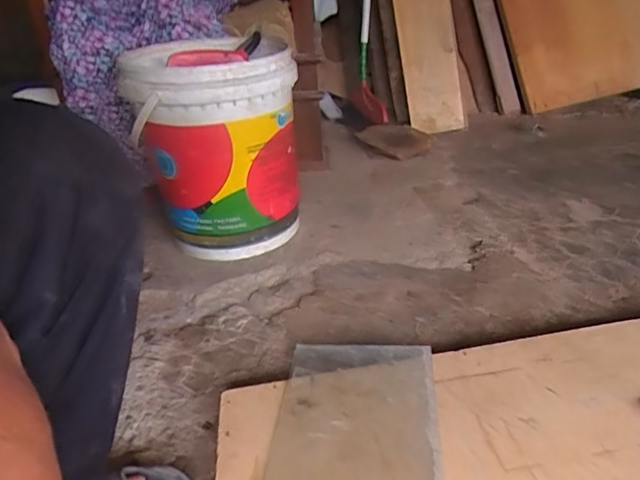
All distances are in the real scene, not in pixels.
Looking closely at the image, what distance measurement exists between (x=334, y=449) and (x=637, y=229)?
80.3 cm

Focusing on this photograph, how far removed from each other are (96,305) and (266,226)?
601 millimetres

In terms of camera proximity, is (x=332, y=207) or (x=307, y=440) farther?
(x=332, y=207)

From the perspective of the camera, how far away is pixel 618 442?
20.28 inches

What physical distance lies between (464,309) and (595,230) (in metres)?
0.406

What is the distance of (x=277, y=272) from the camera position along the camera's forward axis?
0.952m

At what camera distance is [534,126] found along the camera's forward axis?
4.873 feet

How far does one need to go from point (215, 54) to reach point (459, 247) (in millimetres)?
602

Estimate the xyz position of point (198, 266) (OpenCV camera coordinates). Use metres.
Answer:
(-0.237, 0.053, 0.998)

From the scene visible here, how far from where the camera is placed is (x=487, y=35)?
1.487 metres

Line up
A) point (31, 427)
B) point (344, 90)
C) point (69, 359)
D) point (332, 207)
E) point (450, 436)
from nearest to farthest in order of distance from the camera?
point (31, 427) < point (69, 359) < point (450, 436) < point (332, 207) < point (344, 90)

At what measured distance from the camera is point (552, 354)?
63.2 cm

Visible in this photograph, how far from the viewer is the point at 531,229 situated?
3.309 feet

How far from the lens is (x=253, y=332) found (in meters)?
0.806

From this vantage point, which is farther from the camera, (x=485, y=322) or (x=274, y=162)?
(x=274, y=162)

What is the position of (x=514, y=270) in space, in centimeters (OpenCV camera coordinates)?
(35.3, 5.6, 87.9)

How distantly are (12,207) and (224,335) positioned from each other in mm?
527

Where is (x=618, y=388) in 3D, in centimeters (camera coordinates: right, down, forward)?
(36.0, 17.9, 57.3)

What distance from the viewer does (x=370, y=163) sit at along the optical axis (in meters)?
1.388

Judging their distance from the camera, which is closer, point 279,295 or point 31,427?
point 31,427

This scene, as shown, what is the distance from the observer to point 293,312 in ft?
2.708

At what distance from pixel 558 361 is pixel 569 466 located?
151 millimetres

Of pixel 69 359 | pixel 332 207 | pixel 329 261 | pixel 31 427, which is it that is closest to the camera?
pixel 31 427
